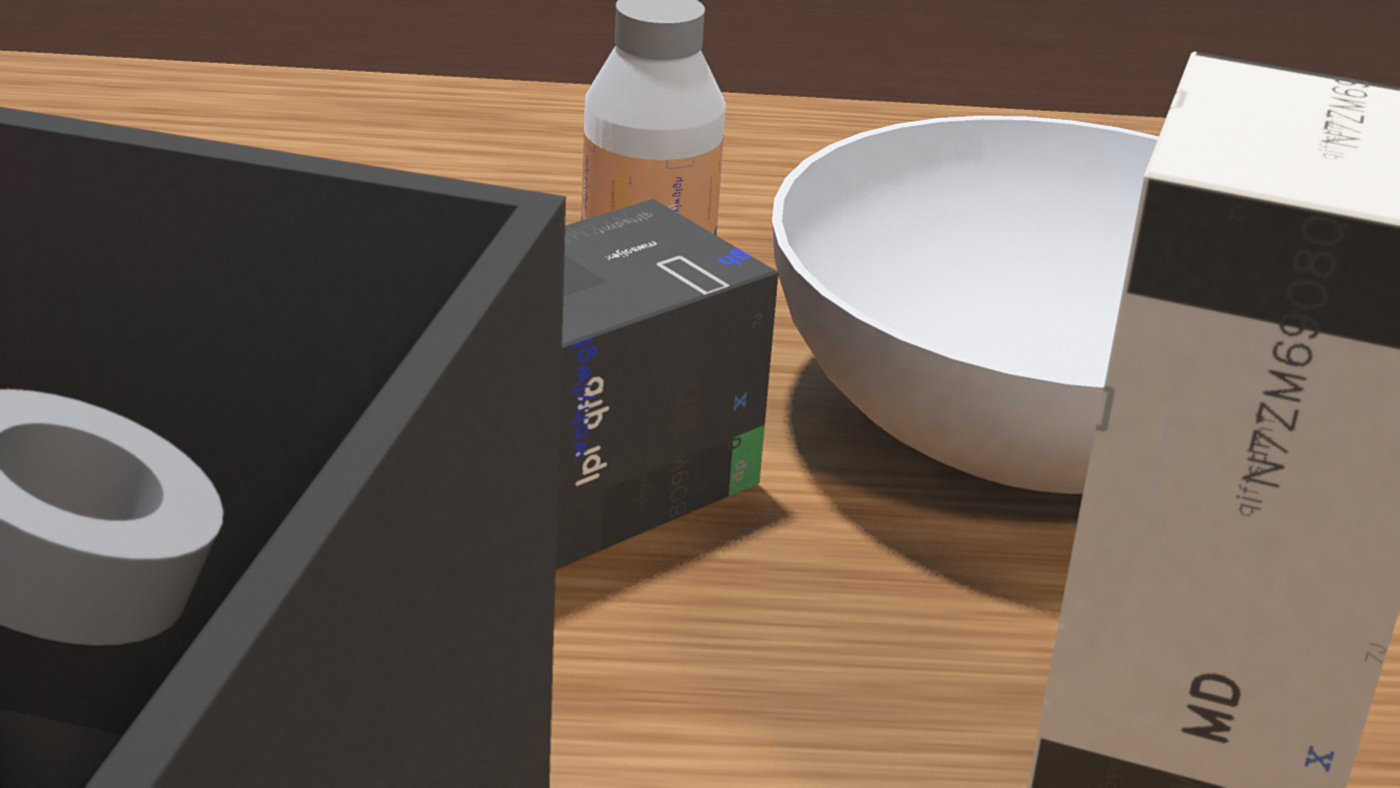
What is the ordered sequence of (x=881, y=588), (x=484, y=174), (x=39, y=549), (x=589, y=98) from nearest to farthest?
(x=39, y=549), (x=881, y=588), (x=589, y=98), (x=484, y=174)

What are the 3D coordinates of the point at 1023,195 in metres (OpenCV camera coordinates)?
(0.118, -0.072, 0.729)

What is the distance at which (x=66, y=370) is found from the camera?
0.455 metres

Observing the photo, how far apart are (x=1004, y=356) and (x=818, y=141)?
19.5 cm

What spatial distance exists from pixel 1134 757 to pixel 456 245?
18.1 cm

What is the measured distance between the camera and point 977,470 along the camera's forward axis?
60.8 centimetres

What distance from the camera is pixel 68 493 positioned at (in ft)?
1.268

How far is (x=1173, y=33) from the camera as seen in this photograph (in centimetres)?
278.3

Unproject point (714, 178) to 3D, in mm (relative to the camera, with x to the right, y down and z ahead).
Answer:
(5, -75, 696)

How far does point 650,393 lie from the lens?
1.897 feet

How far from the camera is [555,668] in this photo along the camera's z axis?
54.7 centimetres

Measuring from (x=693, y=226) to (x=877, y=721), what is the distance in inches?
6.57

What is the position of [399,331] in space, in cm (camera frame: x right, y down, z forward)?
(-6.4, -1.3, 42.8)

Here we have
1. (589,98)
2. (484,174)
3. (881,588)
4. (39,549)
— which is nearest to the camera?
(39,549)

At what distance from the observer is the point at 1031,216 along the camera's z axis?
0.729 meters

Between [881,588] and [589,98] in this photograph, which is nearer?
[881,588]

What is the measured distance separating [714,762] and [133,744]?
273 mm

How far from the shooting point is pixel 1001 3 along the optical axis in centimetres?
284.6

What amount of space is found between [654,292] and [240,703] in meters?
0.307

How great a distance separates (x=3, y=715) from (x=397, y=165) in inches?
14.02

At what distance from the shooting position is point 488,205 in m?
0.408

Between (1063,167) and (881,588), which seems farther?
(1063,167)
